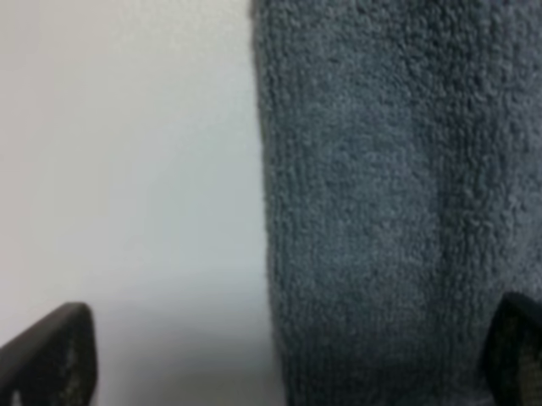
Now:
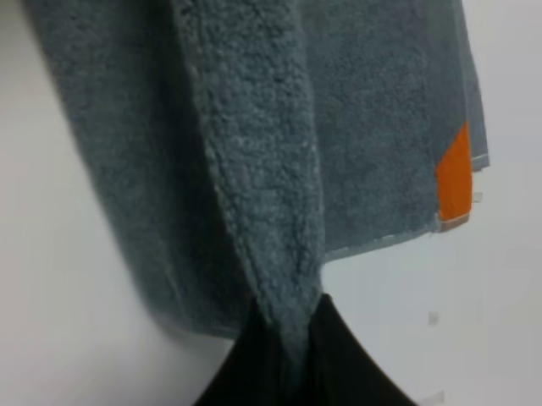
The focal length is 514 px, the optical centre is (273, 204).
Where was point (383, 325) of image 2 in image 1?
out of view
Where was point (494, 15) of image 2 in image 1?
out of view
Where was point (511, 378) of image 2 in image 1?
out of view
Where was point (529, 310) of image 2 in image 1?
out of view
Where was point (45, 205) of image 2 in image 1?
[110, 312]
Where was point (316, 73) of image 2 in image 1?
out of view
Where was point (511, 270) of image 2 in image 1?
out of view
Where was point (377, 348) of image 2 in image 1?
out of view
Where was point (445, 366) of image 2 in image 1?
out of view
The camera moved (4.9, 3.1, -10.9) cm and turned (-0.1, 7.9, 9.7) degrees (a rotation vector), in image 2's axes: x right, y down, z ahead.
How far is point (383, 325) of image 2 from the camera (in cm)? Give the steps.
Same point in image 1: out of view, so can't triangulate
Depth: about 26.9 cm
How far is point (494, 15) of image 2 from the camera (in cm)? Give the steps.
Same point in image 1: out of view, so can't triangulate
Depth: about 24.3 cm
